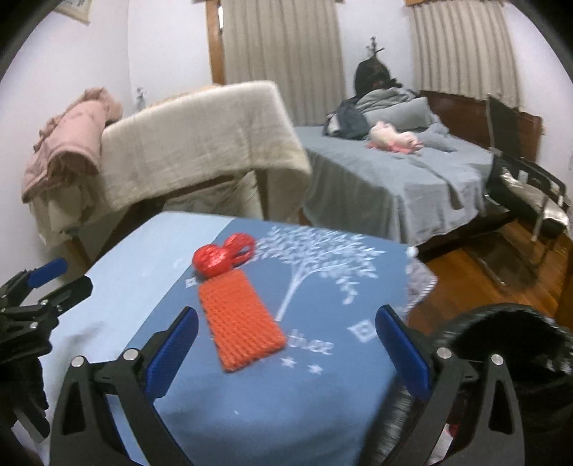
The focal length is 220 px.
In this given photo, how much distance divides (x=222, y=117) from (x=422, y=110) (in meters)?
1.360

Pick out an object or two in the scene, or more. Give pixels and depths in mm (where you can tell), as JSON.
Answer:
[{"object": "bed", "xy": [394, 179], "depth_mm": 692}, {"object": "orange ribbed foam sleeve", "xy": [241, 321], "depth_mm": 219}, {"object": "blue table", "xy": [322, 394], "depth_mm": 162}, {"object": "black mesh bin", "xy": [501, 344]}, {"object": "crumpled red plastic bag", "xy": [220, 258], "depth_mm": 288}, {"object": "black chair", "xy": [519, 186]}]

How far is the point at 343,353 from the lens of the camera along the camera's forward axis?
194 millimetres

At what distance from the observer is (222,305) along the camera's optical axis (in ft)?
0.785

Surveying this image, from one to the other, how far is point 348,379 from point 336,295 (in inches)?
4.23

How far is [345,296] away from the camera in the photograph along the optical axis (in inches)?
9.98

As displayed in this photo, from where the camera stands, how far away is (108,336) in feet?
0.703

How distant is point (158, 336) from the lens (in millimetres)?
77

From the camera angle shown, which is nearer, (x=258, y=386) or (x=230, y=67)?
(x=258, y=386)

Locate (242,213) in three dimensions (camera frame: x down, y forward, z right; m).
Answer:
(-0.222, 1.546, -0.314)

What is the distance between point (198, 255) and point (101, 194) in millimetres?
565

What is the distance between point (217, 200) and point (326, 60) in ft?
7.219

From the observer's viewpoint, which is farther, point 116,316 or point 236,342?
point 116,316

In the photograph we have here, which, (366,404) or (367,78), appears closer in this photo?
(366,404)

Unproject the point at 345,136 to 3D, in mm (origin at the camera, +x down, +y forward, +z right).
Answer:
(-761, 1381, 415)

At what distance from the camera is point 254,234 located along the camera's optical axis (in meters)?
0.378

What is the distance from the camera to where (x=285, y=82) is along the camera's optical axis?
6.727ft

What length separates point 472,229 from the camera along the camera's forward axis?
0.957 m
